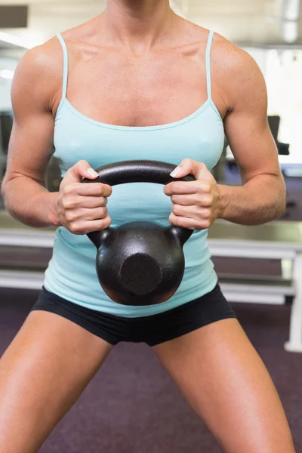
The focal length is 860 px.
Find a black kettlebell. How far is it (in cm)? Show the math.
Pixel: (139, 244)
Endpoints: (136, 161), (142, 304)
Size in the image = √((142 − 136)² + (304 − 161)²) = 143 px
Actual size ≈ 22.9 cm
Depth = focal length × actual size / size in the image = 860 × 22.9 / 143 = 137.7 cm
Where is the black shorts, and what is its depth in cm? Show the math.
Pixel: (144, 324)
Endpoints: (32, 309), (235, 316)
Size in the image = √((235 − 32)² + (316 − 309)²) = 203 px
Actual size ≈ 39.2 cm
Depth = focal length × actual size / size in the image = 860 × 39.2 / 203 = 166.1 cm
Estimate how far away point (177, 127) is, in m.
1.586
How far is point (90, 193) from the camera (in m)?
1.391
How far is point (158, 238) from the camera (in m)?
1.381
